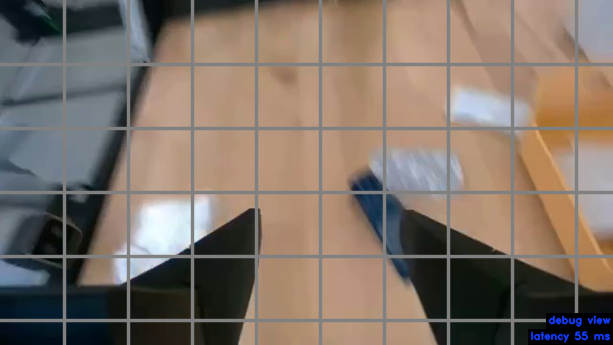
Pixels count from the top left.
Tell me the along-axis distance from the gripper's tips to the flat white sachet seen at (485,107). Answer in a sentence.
Only counting the approach direction, the flat white sachet seen at (485,107) is forward of the fingertip plane by 10.1 in.
